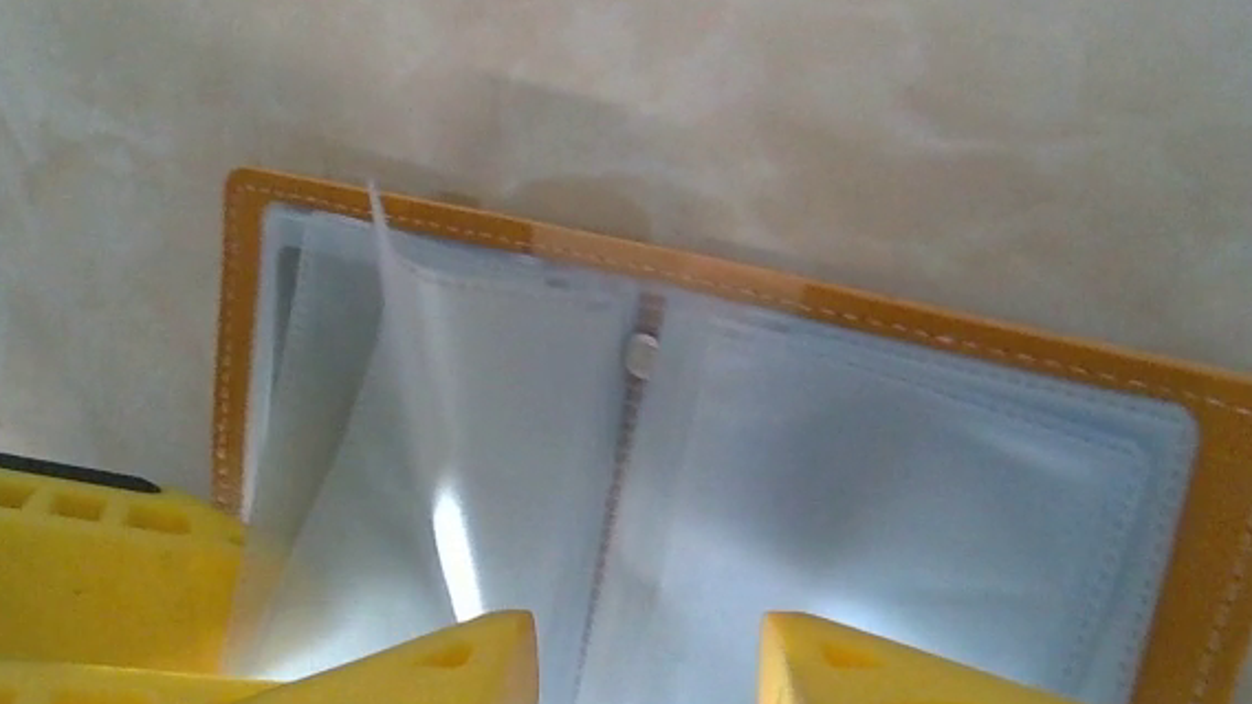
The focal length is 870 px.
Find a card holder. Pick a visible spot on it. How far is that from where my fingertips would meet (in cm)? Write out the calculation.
Where the fingertips would meet: pixel (650, 655), depth ≈ 9.3 cm
Card holder: pixel (656, 441), depth ≈ 12.0 cm
Forward = object depth - fingertip depth = 12.0 - 9.3 = 2.7 cm
Right of the fingertips ≈ 0.1 cm
Down from the fingertips ≈ -2.0 cm
Straight-line distance = sqrt(forward^2 + right^2 + down^2) = sqrt(2.7^2 + 0.1^2 + (-2.0)^2) = 3.4 cm
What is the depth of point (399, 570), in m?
0.137
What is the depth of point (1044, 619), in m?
0.101
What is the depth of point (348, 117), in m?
0.149
